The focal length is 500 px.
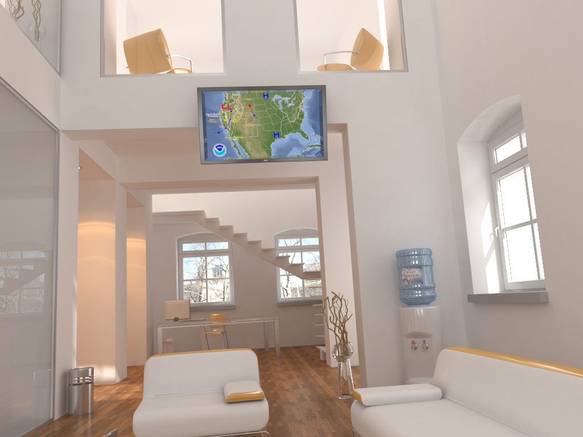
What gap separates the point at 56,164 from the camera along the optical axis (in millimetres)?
5353

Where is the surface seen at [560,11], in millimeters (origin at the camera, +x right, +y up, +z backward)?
(1926, 1481, -3614)

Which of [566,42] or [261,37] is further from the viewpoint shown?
[261,37]

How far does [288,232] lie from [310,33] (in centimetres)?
688

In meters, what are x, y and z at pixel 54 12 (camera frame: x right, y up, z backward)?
(-2.58, 2.24, -5.49)

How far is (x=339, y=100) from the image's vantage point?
5772 millimetres

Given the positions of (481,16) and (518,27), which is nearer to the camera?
(518,27)

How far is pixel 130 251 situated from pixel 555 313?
7786mm

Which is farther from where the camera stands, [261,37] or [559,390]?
[261,37]

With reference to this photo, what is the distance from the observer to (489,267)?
5275 mm

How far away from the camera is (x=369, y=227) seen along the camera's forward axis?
556 centimetres

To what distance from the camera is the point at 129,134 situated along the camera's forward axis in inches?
225

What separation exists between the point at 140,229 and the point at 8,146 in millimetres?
5589

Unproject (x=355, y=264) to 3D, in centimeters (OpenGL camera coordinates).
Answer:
(71, -51, -561)

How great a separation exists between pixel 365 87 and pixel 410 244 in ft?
6.13

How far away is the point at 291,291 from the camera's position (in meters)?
13.8

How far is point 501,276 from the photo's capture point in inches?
207

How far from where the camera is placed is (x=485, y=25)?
4720 millimetres

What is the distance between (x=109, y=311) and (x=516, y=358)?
6.06 m

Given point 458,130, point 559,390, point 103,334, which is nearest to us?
point 559,390

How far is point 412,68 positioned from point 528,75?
2013 millimetres

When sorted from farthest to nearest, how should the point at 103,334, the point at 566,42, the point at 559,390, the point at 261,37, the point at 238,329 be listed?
the point at 238,329 → the point at 103,334 → the point at 261,37 → the point at 566,42 → the point at 559,390

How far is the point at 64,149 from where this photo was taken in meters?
5.55
